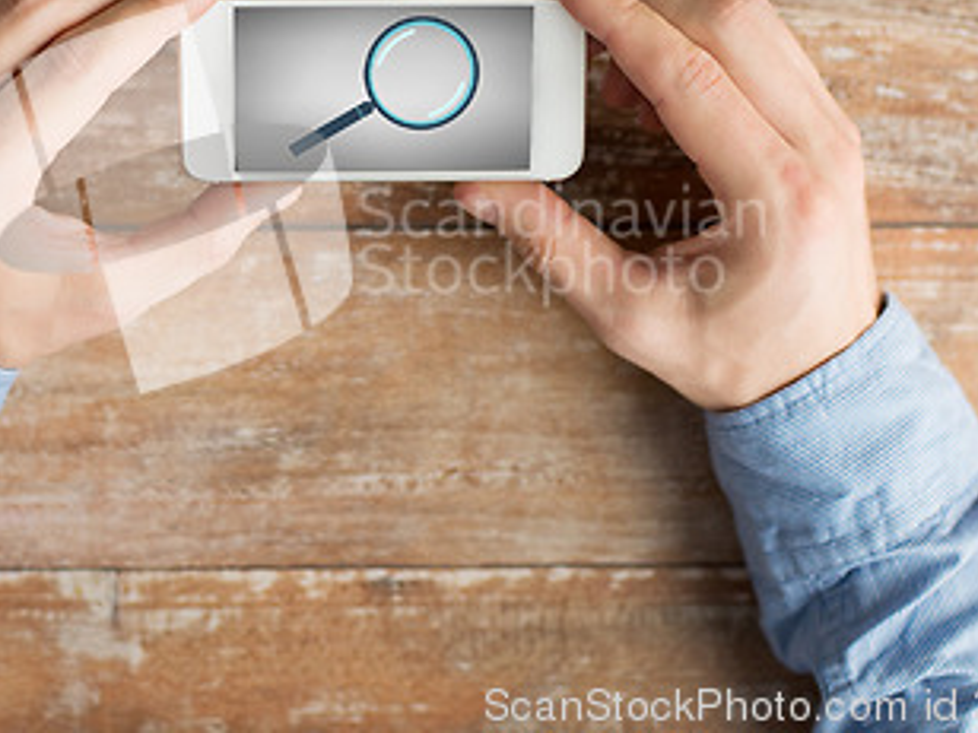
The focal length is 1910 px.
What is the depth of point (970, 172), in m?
0.646
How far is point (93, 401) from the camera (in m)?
0.648
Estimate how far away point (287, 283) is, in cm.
64.6
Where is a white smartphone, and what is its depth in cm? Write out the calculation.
Location: (382, 87)
Edges: (182, 90), (582, 87)
Size in pixels = sqrt((582 - 182)^2 + (90 - 87)^2) = 400 px
True size ≈ 12.5 cm
Distance = focal length * true size / size in pixels = 1910 * 12.5 / 400 = 59.7 cm
